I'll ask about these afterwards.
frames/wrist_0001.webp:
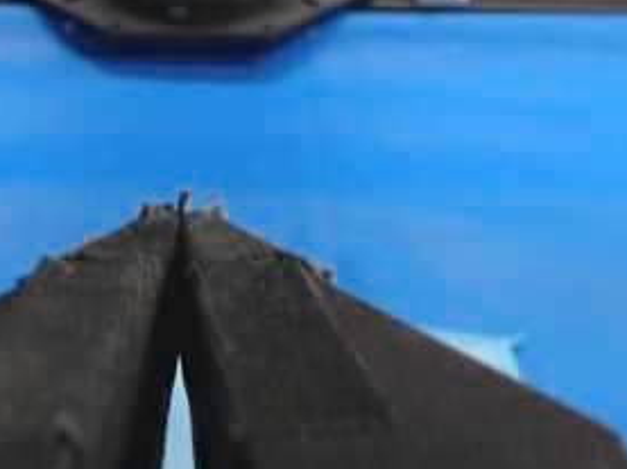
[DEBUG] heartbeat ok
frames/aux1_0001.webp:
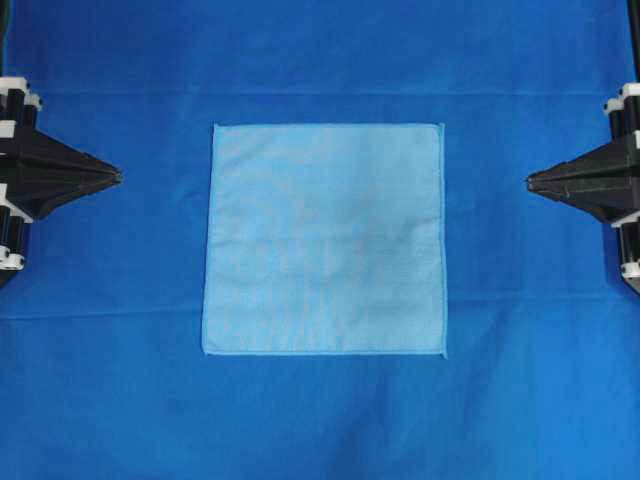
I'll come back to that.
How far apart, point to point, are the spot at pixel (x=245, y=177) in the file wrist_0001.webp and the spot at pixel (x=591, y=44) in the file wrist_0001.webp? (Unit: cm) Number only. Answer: 24.6
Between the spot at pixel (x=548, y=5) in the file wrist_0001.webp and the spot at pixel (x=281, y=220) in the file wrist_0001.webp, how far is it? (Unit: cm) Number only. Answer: 28.4
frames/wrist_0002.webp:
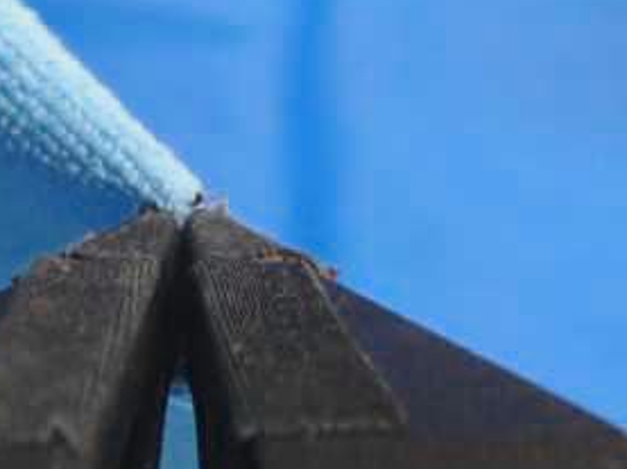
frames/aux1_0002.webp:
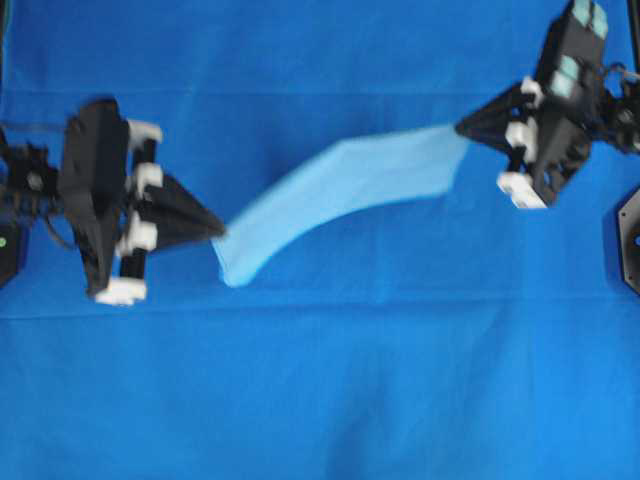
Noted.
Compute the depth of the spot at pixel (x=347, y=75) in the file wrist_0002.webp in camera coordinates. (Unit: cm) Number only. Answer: 40.4
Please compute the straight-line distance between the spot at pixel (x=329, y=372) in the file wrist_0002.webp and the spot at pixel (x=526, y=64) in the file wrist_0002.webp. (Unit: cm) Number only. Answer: 33.1
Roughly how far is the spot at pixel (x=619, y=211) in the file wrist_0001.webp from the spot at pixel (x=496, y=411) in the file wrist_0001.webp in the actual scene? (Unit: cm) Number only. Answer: 60.6
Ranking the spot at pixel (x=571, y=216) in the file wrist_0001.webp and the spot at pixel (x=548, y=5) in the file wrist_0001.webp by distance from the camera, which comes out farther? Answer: spot at pixel (x=548, y=5) in the file wrist_0001.webp
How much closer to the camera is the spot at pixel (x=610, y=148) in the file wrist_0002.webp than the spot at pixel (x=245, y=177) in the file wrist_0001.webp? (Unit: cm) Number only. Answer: 27.8
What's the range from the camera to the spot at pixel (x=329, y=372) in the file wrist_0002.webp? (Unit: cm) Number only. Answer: 9.4
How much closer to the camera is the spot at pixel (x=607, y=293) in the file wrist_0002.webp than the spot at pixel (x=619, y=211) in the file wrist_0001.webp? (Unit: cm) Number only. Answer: 29.2
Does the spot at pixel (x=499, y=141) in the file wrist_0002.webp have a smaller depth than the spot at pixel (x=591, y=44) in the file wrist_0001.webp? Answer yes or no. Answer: Yes.
